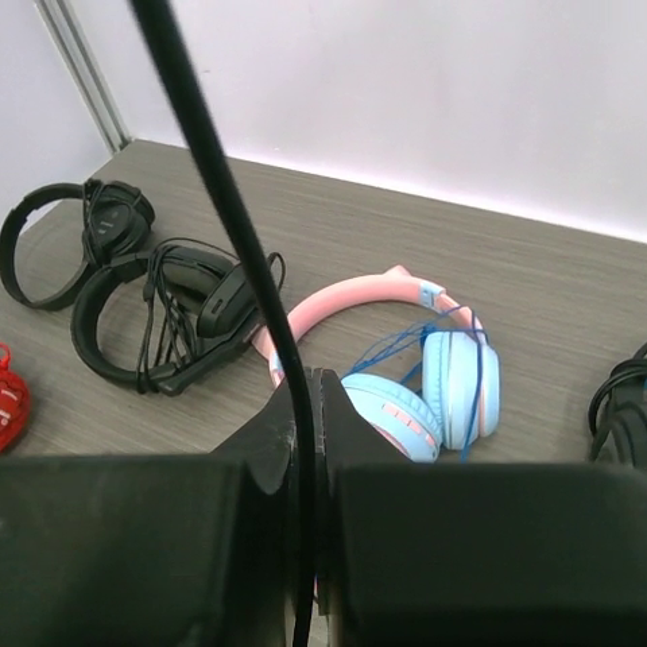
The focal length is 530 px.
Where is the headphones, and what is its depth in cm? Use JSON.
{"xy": [119, 214], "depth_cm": 56.9}
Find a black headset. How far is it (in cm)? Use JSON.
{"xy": [200, 283], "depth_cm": 48.4}
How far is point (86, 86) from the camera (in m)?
0.746
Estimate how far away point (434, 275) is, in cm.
53.5
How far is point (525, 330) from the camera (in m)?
0.476
